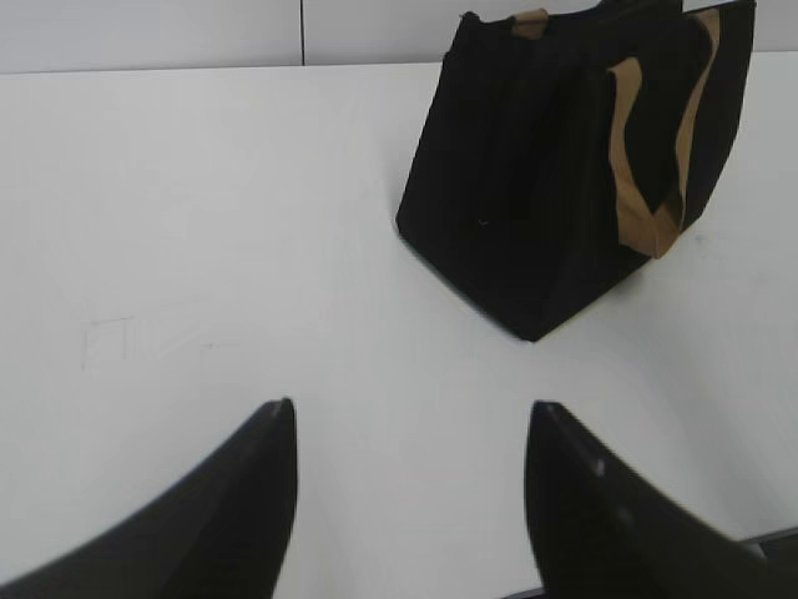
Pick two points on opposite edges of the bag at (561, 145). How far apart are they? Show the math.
True size ≈ 22.0 cm
Edge pixels: (432, 106), (711, 191)
Size in pixels = √((711 − 432)² + (191 − 106)²) = 292 px
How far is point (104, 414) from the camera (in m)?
0.395
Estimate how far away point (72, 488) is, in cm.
36.2
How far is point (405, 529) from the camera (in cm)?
35.4
